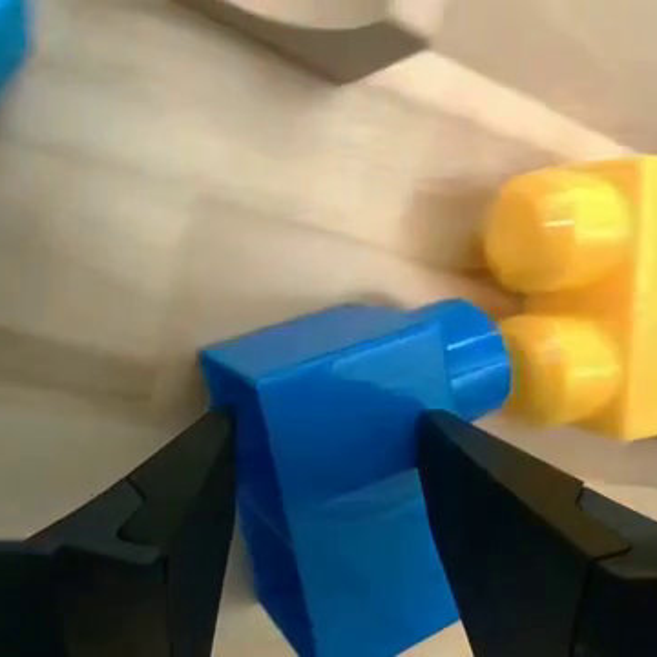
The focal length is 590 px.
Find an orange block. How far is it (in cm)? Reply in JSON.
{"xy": [615, 236], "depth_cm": 13.3}
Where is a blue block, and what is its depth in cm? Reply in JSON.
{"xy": [323, 382], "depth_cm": 10.3}
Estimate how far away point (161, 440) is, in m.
0.124
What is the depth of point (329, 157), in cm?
12.9
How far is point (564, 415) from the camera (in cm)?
13.8
